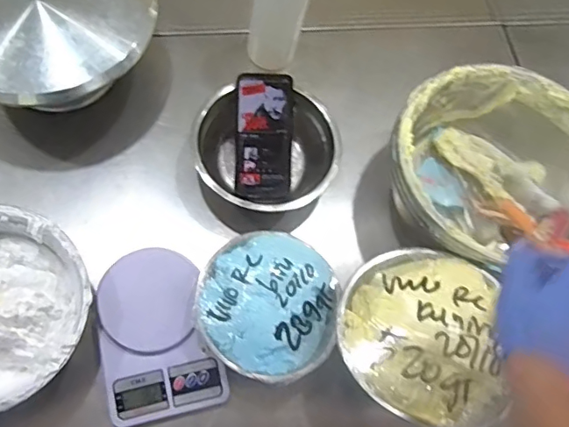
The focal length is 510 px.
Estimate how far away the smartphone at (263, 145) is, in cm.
70.3
